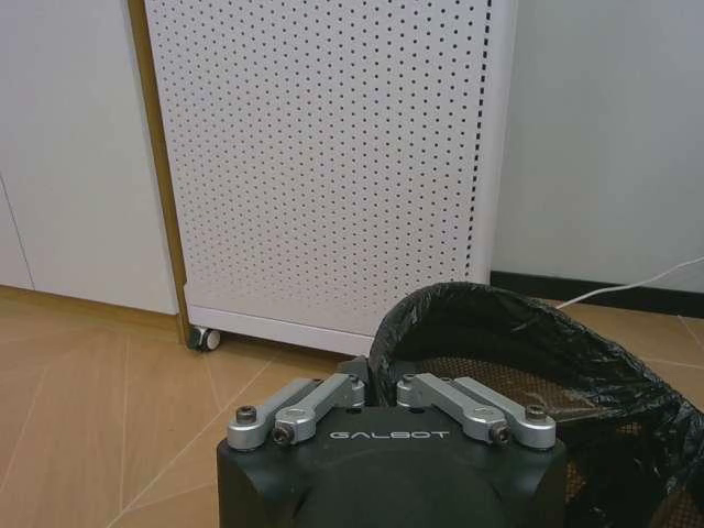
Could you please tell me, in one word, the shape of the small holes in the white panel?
Round
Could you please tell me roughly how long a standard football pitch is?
A standard football pitch is roughly 105 metres long.
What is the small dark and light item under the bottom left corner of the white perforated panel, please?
A caster wheel
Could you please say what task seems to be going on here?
The robot's gripper seems to be positioned at a lined trash bin, perhaps to drop something in or pick something up.
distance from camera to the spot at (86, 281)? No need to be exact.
around 0.90m
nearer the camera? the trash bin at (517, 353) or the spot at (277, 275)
the trash bin at (517, 353)
